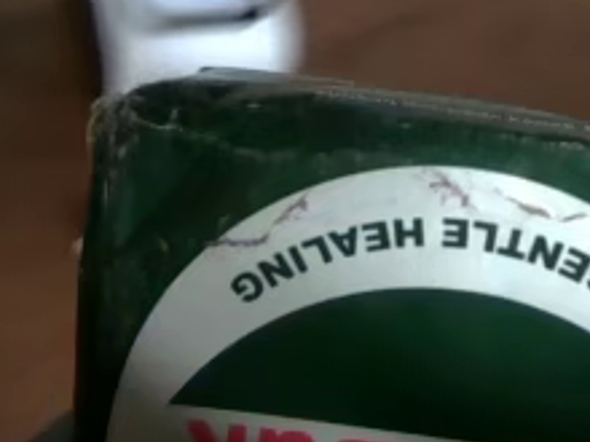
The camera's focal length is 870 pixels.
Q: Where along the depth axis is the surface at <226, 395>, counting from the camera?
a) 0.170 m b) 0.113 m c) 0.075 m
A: c) 0.075 m
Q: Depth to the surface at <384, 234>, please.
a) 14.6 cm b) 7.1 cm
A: b) 7.1 cm
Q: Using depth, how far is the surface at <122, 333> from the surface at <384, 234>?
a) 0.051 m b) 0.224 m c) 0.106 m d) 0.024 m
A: d) 0.024 m
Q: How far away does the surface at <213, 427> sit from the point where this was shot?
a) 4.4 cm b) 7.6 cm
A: b) 7.6 cm
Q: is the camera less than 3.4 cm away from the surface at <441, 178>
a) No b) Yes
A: a) No
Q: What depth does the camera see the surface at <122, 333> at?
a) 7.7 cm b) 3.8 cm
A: a) 7.7 cm
